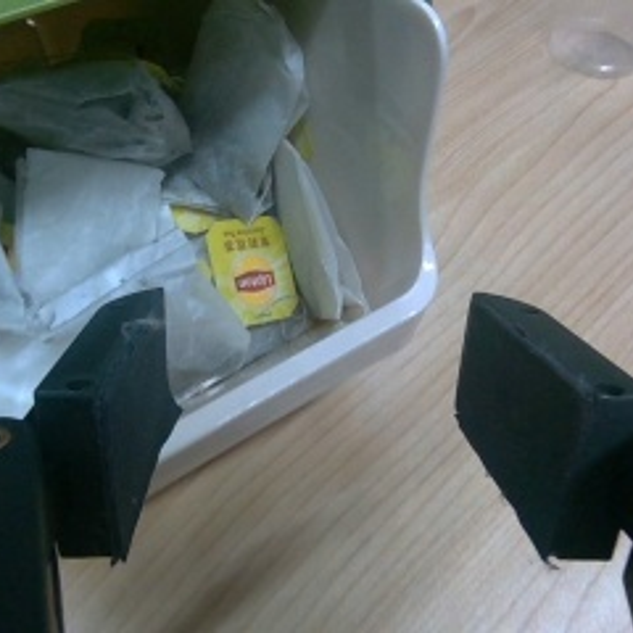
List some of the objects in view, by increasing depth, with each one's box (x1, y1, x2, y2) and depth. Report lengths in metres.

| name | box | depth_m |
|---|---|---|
| tea bag | [16, 150, 169, 311] | 0.150 |
| tea bag | [169, 0, 309, 222] | 0.163 |
| tea bag | [274, 140, 367, 322] | 0.167 |
| yellow tea bag tag | [287, 116, 314, 161] | 0.171 |
| yellow tea bag tag | [171, 203, 219, 237] | 0.174 |
| tea bag | [248, 303, 311, 361] | 0.178 |
| yellow tea bag tag | [206, 216, 298, 327] | 0.179 |

